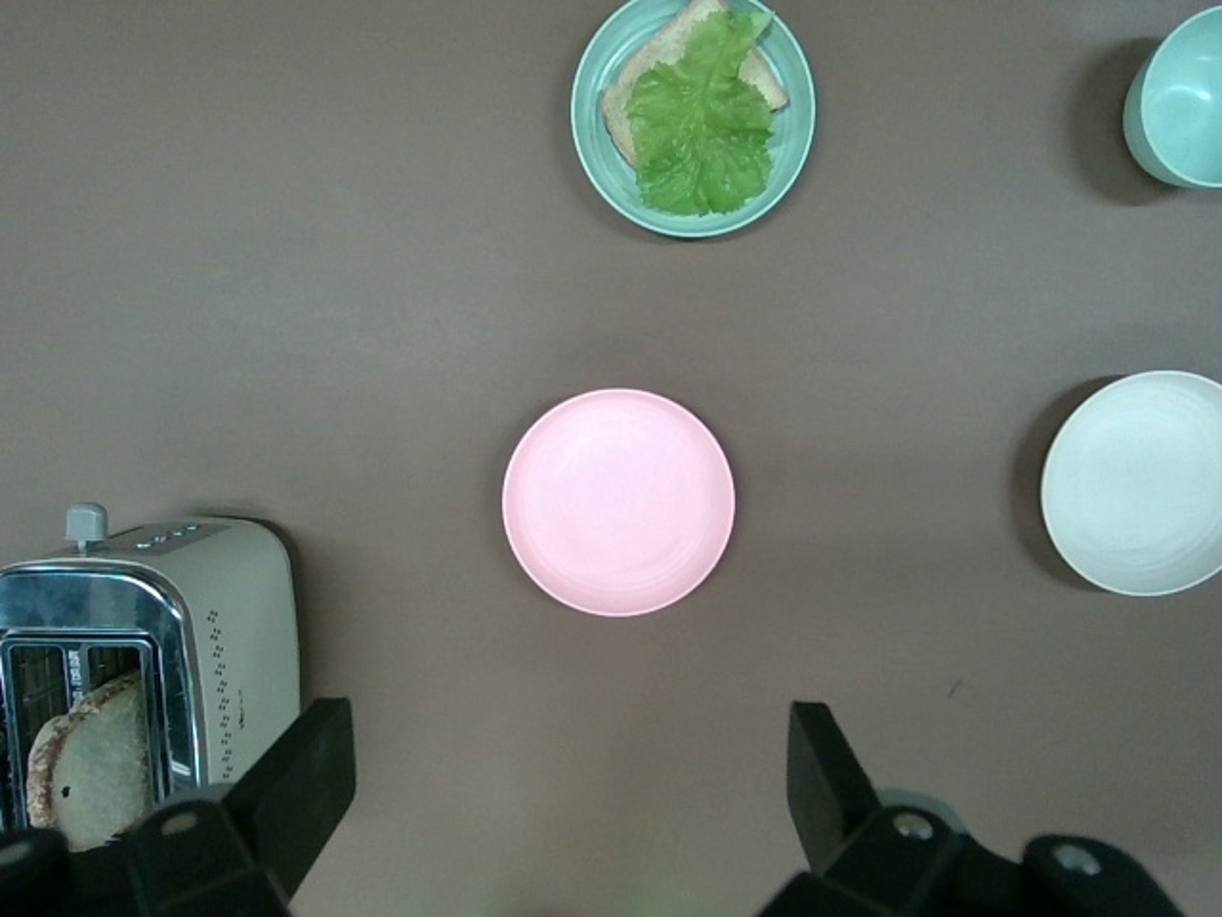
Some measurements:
Input: What's the pink plate at 617,501's width? In centimeters, please.
Output: 20.1
Input: Could you estimate how far the beige plate at 1138,484 is from the camera? In centimeters, please.
Output: 64.7
